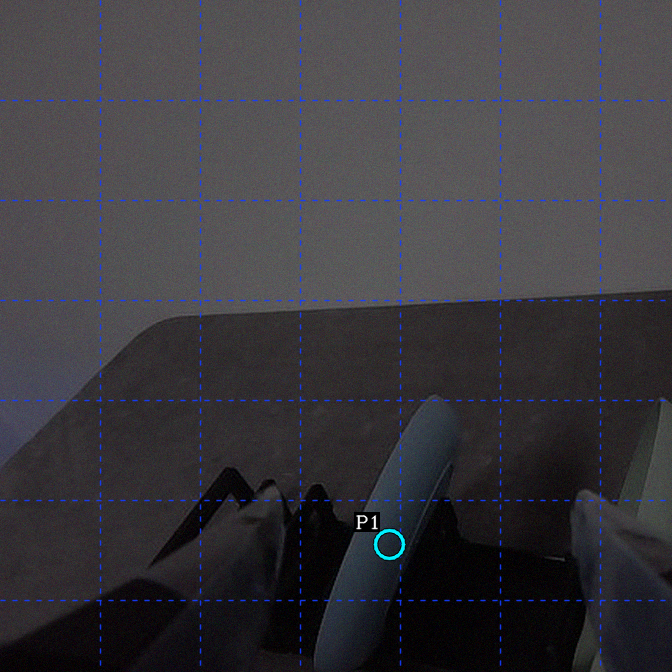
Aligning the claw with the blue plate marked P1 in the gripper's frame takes 23 mm left and 162 mm down.
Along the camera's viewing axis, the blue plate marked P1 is 402 mm out.
